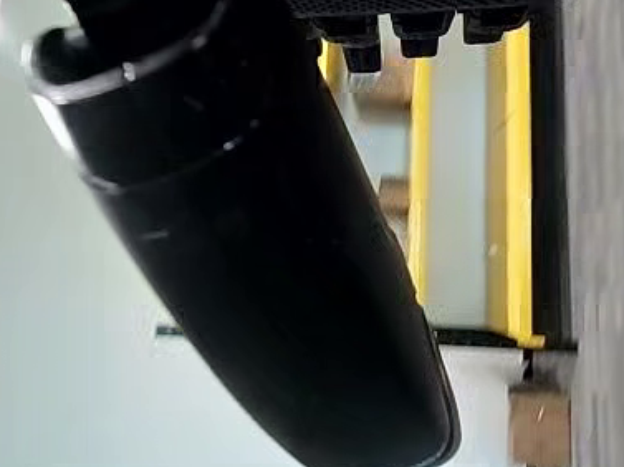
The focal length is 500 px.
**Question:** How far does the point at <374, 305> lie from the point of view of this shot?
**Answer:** 2.7 in

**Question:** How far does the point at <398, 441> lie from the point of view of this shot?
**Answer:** 3.2 in

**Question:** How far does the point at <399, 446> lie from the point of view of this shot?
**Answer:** 3.3 in

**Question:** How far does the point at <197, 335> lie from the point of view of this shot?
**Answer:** 2.7 in

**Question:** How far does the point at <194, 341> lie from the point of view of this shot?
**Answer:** 2.8 in

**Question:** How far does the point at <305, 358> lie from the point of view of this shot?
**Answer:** 2.7 in

